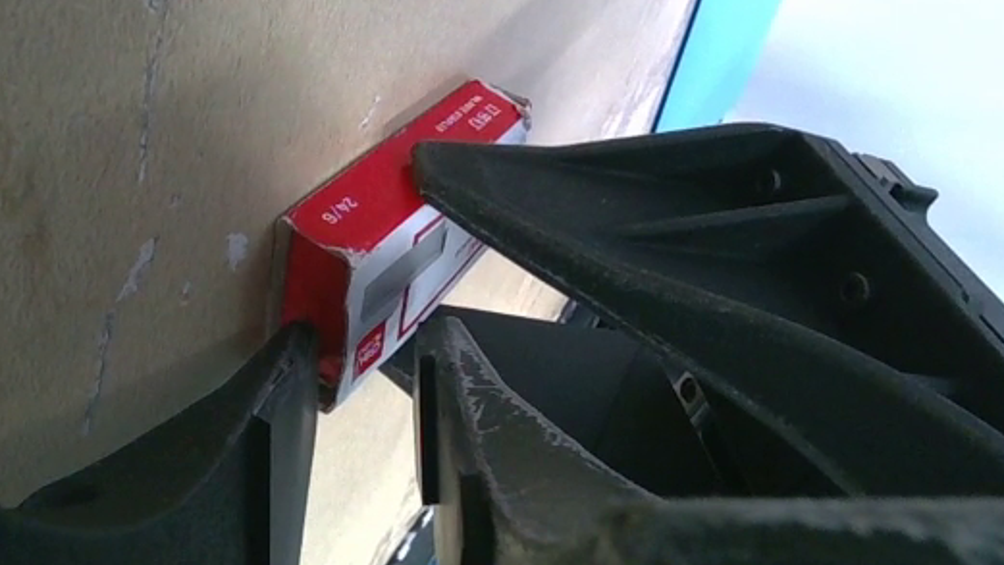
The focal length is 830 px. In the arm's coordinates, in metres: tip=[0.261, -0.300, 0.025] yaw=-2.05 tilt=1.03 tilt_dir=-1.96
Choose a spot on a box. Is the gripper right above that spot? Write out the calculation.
Box: pixel (376, 255)
Going straight down, the gripper lands at: (362, 329)
Offset right in the picture ~ 0.005 m
Offset up in the picture ~ 0.016 m
Picture right, in the arm's axes = (cos(yaw), sin(yaw)) = (cos(-2.05), sin(-2.05)) = (-0.461, -0.887)
Picture up, in the arm's axes = (-sin(yaw), cos(yaw)) = (0.887, -0.461)
Move = offset right * picture right + offset up * picture up = 0.005 * (-0.461, -0.887) + 0.016 * (0.887, -0.461) = (0.012, -0.012) m
New position = tip + move = (0.261, -0.300) + (0.012, -0.012) = (0.273, -0.312) m
Distance to move = sqrt(0.012**2 + (-0.012)**2) = 0.017 m
Lined up (within 0.02 m)? 0.017 < 0.02, so yes
